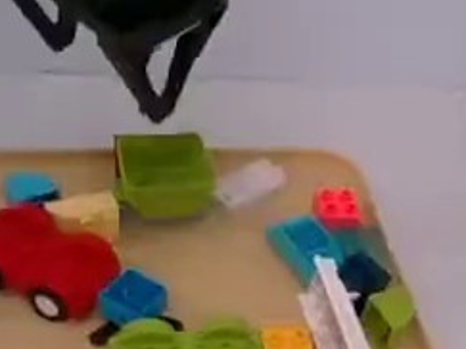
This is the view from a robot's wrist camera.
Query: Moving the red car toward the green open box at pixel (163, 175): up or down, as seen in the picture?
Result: up
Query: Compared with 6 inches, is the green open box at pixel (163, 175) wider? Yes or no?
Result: no
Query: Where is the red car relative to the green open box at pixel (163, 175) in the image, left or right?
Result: left
